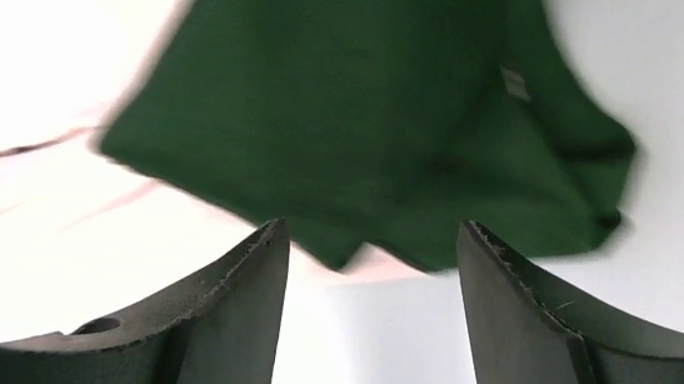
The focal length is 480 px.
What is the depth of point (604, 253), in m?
0.252
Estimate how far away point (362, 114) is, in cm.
25.7
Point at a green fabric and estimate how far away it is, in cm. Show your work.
Pixel: (324, 93)
Edge pixels: (139, 92), (583, 92)
Apparent span = 583 - 139 = 444 px
True span ≈ 25.0 cm
Depth = focal length * true span / apparent span = 480 * 25.0 / 444 = 27.0 cm
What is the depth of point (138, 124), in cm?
29.1
